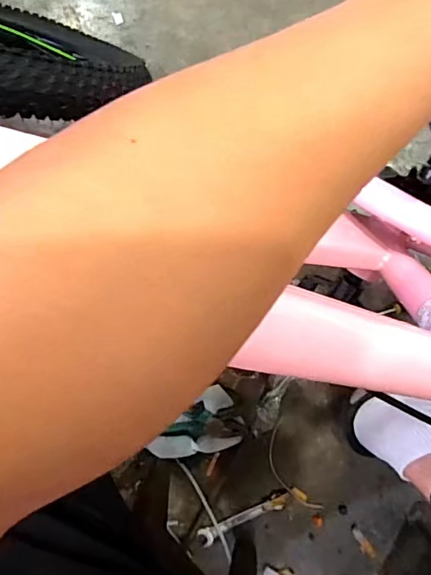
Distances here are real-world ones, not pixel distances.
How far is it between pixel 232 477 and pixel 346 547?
191 millimetres

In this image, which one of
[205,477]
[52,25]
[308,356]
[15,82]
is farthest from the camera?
[205,477]

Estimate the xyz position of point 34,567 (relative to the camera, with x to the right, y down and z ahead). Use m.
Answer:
(-0.129, 0.197, 0.360)

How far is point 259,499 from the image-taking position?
2.491 feet

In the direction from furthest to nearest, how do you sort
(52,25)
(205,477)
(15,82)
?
1. (205,477)
2. (52,25)
3. (15,82)

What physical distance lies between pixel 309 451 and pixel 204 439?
6.10 inches

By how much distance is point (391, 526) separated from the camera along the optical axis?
2.434 ft

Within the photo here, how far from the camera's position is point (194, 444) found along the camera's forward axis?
724 mm

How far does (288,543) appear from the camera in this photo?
751mm

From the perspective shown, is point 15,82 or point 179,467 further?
point 179,467

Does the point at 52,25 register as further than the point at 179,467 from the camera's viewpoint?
No

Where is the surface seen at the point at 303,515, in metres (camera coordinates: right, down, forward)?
(0.129, 0.331, 0.747)

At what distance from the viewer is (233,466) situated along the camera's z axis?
73.6 centimetres

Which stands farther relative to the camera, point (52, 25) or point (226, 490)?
point (226, 490)

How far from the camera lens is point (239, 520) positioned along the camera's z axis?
750 mm

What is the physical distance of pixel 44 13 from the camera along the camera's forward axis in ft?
2.176

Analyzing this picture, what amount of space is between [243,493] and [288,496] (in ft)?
0.219

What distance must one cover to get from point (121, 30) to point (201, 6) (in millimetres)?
131

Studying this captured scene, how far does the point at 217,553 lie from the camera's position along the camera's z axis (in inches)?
30.11

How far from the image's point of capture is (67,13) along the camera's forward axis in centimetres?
66.7

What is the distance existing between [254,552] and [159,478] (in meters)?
0.210

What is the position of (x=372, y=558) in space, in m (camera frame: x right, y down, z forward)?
(0.224, 0.383, 0.736)
